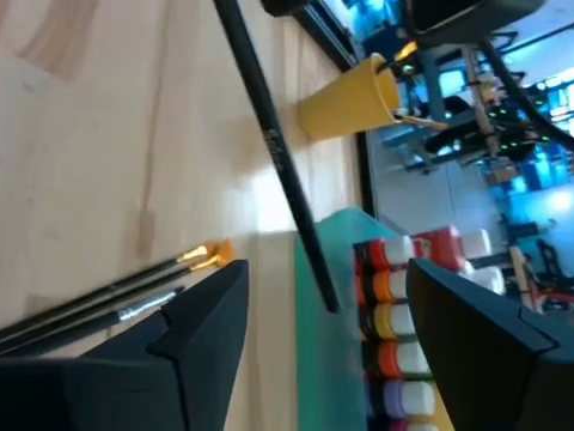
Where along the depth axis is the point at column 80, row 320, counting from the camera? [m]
0.213
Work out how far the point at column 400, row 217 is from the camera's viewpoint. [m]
3.257
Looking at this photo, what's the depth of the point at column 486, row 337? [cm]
7.1
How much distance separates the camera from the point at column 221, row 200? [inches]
12.9
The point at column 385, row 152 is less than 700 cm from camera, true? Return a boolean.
true
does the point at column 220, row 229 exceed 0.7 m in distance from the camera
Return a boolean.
false
